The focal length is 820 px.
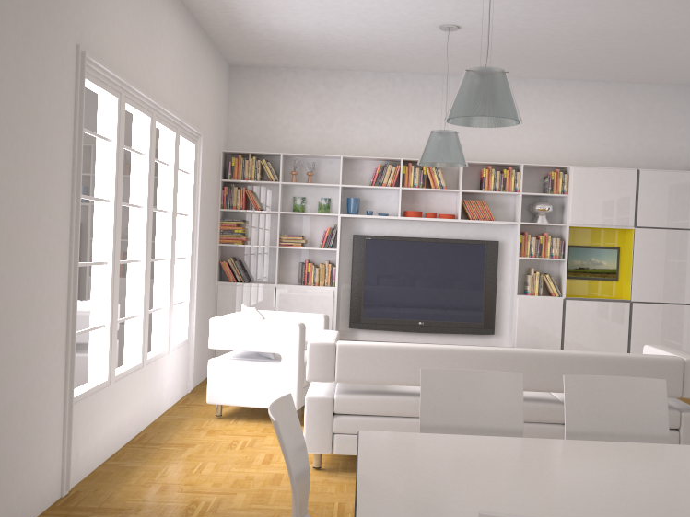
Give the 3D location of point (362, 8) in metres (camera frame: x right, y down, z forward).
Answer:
(0.15, -2.12, 6.96)

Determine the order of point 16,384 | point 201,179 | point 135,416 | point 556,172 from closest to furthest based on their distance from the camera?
point 16,384
point 135,416
point 201,179
point 556,172

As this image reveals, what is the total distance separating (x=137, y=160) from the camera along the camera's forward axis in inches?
237

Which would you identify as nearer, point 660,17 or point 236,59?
point 660,17

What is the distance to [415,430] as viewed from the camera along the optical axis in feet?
17.3

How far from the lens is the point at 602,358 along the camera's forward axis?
17.1 feet

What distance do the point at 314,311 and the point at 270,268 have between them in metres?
0.77

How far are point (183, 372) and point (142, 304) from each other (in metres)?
1.64

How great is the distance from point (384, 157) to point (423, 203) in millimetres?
727

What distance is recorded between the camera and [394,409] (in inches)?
207

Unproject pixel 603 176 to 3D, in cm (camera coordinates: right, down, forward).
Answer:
(286, -91, 899)

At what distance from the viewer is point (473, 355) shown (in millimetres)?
5242

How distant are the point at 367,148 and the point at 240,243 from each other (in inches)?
71.5

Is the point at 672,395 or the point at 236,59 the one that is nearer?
the point at 672,395

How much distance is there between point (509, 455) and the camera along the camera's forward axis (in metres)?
3.03

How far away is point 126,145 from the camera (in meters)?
5.73

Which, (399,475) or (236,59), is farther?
(236,59)

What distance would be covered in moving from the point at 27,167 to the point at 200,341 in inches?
181

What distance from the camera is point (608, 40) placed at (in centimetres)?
755

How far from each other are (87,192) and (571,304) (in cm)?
580

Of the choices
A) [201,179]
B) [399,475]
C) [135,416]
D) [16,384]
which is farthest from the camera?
[201,179]

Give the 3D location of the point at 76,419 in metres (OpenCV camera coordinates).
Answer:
(-1.57, 0.94, 4.79)

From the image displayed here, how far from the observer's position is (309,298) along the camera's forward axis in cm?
909
